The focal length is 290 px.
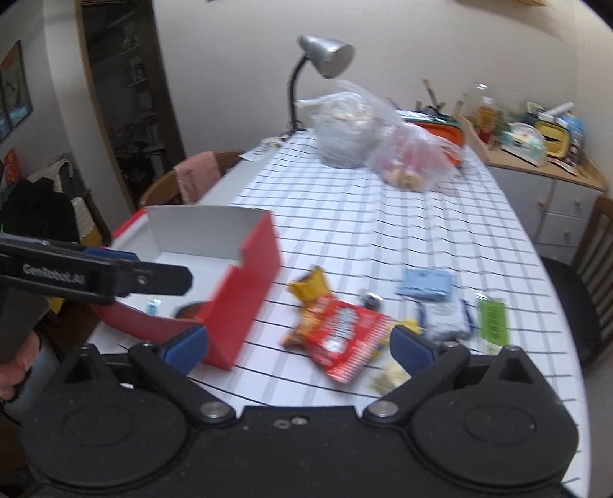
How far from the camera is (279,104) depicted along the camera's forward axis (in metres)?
1.05

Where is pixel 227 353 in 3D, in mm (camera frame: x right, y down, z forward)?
(-88, 111, 320)

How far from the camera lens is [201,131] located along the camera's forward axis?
1.20 meters

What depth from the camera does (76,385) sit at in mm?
52

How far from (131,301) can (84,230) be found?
5.263 feet

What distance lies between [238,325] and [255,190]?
1.504 feet

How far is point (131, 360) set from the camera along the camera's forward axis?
0.07m

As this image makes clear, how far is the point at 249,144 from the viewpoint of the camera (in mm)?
1195

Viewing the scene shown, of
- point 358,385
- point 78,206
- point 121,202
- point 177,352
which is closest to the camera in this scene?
point 177,352

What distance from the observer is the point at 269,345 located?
362mm

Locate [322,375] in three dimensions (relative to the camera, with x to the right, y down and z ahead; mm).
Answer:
(25, 137, 321)

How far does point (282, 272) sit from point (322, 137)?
0.48 meters

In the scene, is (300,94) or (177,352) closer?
(177,352)

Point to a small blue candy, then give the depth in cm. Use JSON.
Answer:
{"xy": [153, 306], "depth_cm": 42.7}

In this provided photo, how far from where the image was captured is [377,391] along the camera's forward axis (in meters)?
0.29

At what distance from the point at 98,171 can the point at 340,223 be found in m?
2.03

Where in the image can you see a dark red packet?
[190,310]

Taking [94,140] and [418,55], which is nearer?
[418,55]

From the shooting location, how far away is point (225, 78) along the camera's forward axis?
1.01 m
